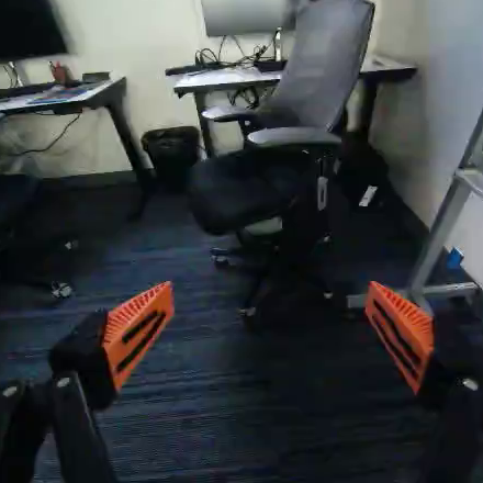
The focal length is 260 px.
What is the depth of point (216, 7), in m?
1.367
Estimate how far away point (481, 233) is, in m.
1.028
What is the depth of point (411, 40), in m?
1.355
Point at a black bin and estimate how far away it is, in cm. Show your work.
Position in the image: (171, 148)
Edge pixels: (170, 128), (170, 190)
Size in pixels = 190 − 128 = 62 px
True size ≈ 43.2 cm
Distance from the camera = focal length × true size / size in pixels = 260 × 43.2 / 62 = 181.2 cm
